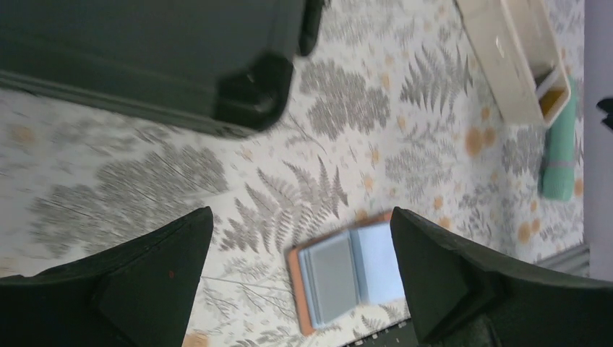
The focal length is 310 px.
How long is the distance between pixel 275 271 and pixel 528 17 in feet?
1.70

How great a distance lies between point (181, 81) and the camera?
0.595 ft

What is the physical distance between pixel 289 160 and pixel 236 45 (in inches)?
6.20

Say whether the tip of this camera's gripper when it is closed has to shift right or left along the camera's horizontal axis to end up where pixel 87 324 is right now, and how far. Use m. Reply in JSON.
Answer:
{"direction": "left", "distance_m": 0.044}

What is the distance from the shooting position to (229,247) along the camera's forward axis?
0.31 meters

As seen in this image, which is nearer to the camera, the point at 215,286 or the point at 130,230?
the point at 130,230

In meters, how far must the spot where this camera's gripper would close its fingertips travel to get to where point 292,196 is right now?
0.19

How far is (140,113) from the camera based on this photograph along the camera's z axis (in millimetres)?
236

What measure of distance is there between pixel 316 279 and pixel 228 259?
0.10m

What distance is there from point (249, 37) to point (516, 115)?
0.47 m

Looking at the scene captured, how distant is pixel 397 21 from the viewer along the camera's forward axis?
1.305ft

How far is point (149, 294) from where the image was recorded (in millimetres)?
89

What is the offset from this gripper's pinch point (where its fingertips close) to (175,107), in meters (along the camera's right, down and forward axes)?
(-0.079, -0.061, 0.039)

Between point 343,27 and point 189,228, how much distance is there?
320 mm

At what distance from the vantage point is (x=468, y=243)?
0.10 meters

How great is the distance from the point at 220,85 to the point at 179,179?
128 millimetres

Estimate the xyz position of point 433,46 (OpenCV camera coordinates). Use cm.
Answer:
(17.4, -18.1, 42.9)

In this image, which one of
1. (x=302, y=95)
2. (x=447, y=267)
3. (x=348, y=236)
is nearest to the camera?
(x=447, y=267)

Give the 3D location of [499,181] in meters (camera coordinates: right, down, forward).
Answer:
(0.319, 0.008, 0.515)

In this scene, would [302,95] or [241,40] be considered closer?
[241,40]

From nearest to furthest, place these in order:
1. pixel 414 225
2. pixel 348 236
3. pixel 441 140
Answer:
pixel 414 225
pixel 348 236
pixel 441 140

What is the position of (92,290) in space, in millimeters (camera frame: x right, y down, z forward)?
(-46, 24, 65)

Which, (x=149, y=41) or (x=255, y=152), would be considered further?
(x=255, y=152)

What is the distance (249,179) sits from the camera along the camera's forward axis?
314 millimetres

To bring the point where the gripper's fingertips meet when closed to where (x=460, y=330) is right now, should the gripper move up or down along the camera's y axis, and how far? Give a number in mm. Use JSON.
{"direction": "down", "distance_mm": 23}

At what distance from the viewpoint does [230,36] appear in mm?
191

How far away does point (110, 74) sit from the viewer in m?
0.17
